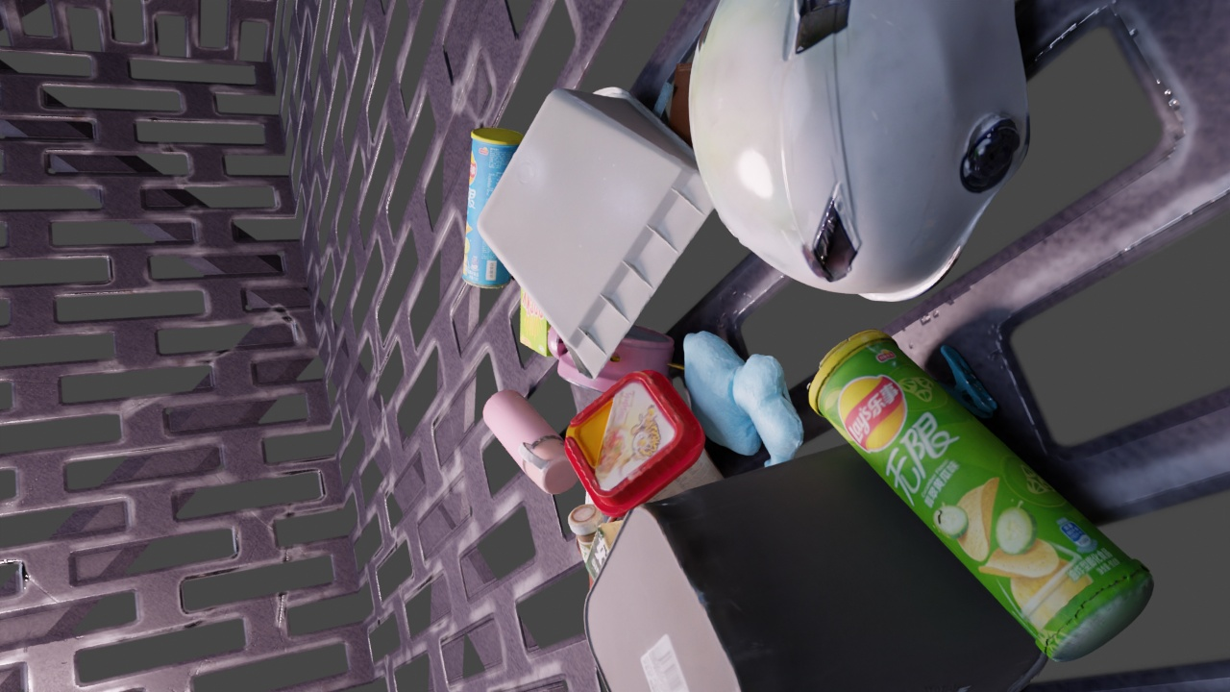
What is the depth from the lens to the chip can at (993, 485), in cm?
53.3
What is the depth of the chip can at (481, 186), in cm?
121.7
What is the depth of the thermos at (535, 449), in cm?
116.4
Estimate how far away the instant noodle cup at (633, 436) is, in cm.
81.1
